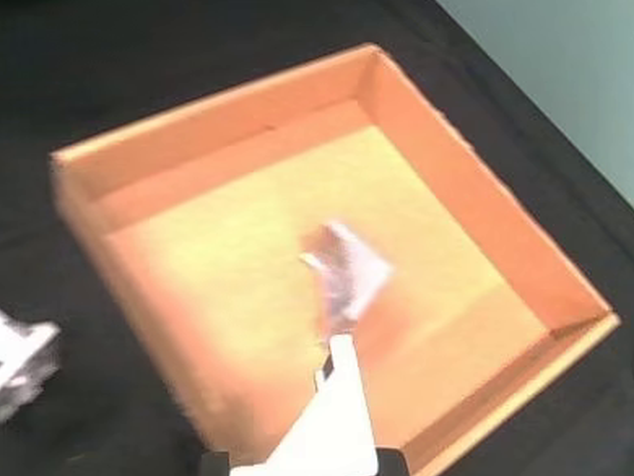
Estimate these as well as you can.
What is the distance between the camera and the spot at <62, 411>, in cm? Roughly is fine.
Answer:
26
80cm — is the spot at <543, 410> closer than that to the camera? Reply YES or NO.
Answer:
YES.
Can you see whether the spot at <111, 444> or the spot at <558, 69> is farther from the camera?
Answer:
spot at <558, 69>
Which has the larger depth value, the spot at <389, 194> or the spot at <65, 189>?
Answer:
spot at <389, 194>
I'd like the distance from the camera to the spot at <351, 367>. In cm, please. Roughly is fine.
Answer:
16
